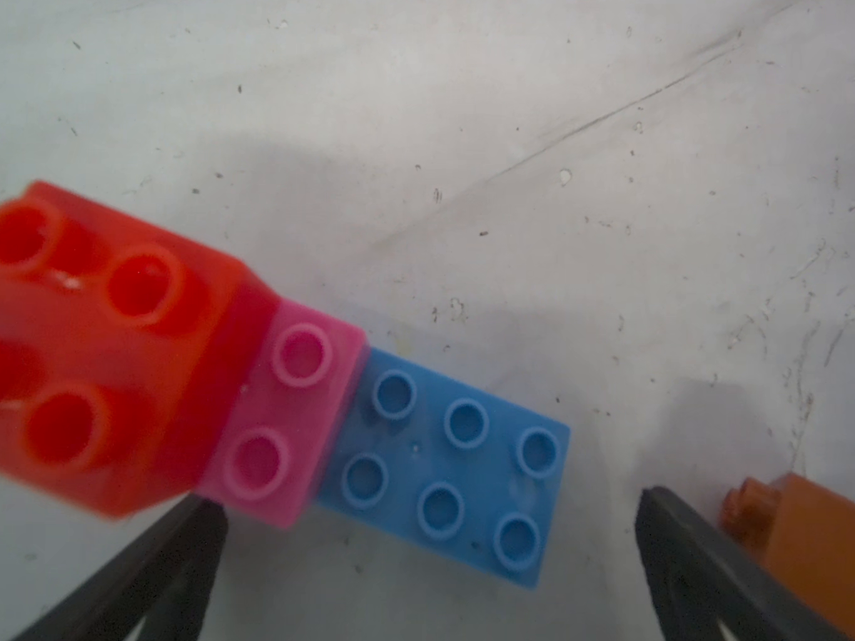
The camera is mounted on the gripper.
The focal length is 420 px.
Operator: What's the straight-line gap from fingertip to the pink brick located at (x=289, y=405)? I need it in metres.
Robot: Distance is 0.048 metres.
